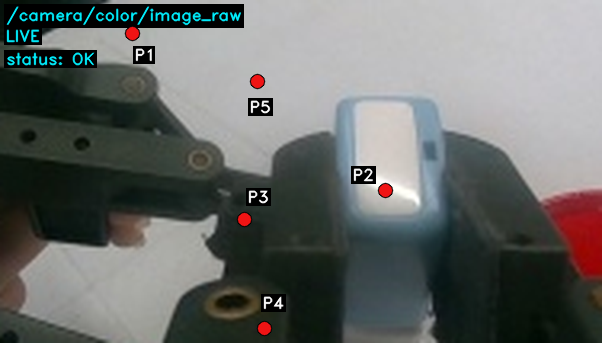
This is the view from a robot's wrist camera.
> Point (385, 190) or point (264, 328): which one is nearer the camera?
point (264, 328)
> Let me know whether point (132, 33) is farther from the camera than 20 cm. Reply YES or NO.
YES.
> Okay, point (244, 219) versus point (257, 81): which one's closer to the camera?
point (244, 219)
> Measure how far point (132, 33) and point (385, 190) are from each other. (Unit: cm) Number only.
38.2
